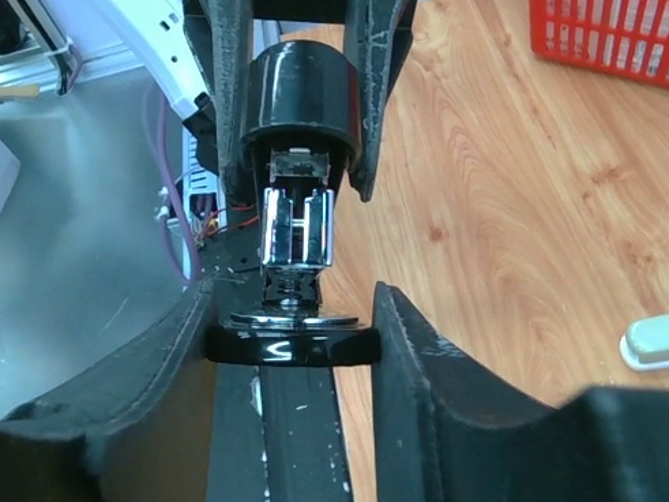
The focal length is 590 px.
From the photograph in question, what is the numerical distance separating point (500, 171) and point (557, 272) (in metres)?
0.120

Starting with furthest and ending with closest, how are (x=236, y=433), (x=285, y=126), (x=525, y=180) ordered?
(x=525, y=180) > (x=236, y=433) > (x=285, y=126)

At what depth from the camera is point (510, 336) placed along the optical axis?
0.497 meters

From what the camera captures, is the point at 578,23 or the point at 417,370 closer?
the point at 417,370

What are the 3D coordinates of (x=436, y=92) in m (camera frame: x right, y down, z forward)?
(0.112, -0.176, 0.651)

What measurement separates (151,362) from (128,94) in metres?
0.721

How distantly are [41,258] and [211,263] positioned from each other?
0.660 feet

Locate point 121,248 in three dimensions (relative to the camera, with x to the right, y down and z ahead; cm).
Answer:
(-22.6, -0.2, 60.5)

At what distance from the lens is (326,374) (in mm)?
499

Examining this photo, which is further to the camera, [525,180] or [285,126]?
[525,180]

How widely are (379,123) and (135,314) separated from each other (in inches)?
18.59

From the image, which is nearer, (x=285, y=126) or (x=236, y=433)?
(x=285, y=126)

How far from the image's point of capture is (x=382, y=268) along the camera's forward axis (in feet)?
1.798

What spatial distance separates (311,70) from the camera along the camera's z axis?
12.5 centimetres

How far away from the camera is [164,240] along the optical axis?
59.9 cm

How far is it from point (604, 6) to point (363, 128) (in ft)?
1.671

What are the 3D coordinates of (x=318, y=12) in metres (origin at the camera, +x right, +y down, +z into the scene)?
(-0.006, -0.080, 0.193)

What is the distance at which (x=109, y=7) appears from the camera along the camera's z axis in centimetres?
44.0

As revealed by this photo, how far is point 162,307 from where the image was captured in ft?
1.836

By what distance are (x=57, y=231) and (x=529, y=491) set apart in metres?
0.677

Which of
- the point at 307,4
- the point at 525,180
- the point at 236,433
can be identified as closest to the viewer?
the point at 307,4

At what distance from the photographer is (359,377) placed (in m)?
0.091

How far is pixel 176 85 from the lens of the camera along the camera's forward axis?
46.6 cm
